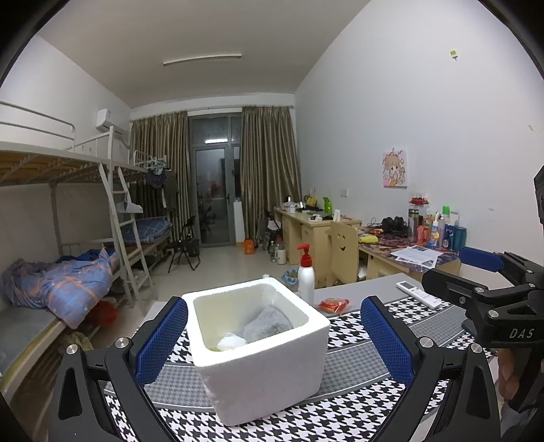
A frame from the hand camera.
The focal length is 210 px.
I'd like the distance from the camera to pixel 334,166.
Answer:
2.54 m
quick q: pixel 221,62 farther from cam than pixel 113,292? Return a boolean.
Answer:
true
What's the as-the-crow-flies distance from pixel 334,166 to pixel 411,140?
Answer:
1.37 m
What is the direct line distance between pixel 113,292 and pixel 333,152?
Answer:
3.19 m
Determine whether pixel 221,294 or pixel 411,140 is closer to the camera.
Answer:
pixel 221,294
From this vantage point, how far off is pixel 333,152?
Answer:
2.49 m
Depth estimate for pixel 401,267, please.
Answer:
0.83 m
